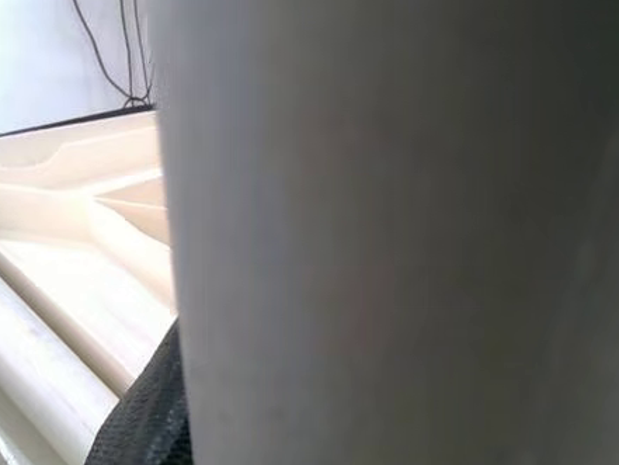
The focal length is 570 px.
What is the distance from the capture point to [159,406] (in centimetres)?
6.9

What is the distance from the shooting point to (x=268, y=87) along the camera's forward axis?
0.051m

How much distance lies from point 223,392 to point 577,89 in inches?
1.80

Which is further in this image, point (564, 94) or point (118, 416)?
point (118, 416)

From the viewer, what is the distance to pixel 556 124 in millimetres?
49

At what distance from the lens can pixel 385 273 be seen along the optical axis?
0.175 feet

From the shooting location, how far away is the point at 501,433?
2.28 inches

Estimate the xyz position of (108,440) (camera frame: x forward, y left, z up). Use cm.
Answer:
(6.7, 2.4, -2.5)

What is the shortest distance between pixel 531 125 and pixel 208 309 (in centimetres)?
3.6

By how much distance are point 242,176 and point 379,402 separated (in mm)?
27

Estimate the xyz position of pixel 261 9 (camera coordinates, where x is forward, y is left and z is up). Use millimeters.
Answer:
(50, 4, 19)

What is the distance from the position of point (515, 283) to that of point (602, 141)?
0.014m

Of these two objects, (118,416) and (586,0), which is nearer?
(586,0)

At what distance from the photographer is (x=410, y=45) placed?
4.9cm

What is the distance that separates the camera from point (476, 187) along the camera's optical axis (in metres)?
0.051

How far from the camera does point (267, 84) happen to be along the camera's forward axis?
0.168 ft

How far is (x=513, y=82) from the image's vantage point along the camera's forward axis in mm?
49

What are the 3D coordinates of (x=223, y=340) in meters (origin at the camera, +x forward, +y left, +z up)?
(0.060, 0.009, -0.011)
